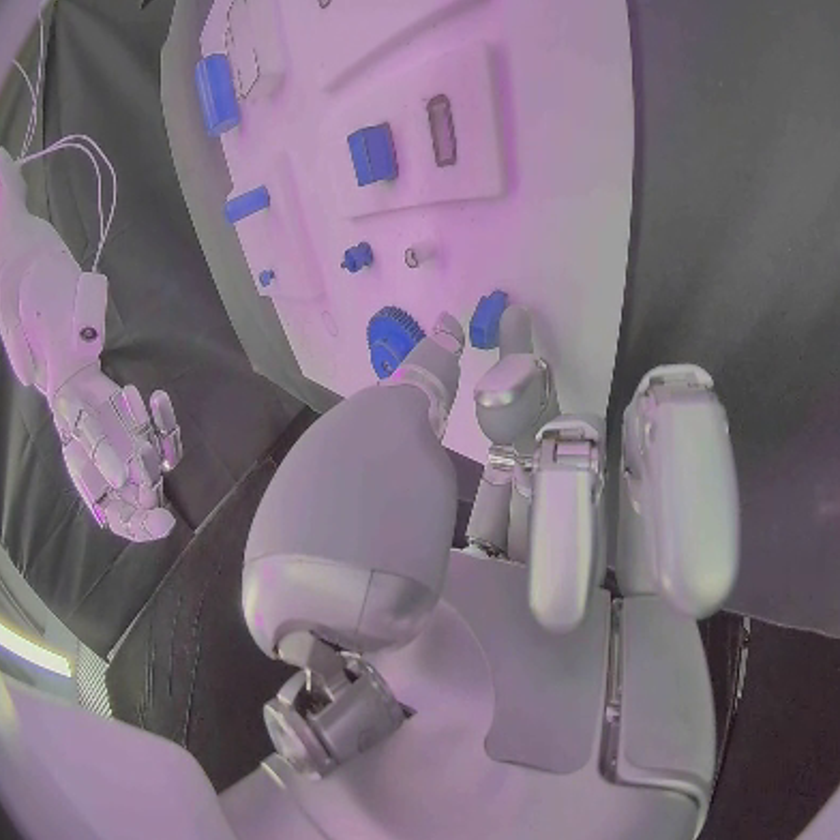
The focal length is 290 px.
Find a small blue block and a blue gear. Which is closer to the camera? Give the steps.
Small blue block: at (371, 148), depth ~ 11.6 cm
Blue gear: at (393, 333), depth ~ 19.1 cm
Comparison: 11.6 < 19.1
Answer: small blue block
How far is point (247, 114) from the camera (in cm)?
17.6
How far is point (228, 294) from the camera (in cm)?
47.9
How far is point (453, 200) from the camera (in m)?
0.124
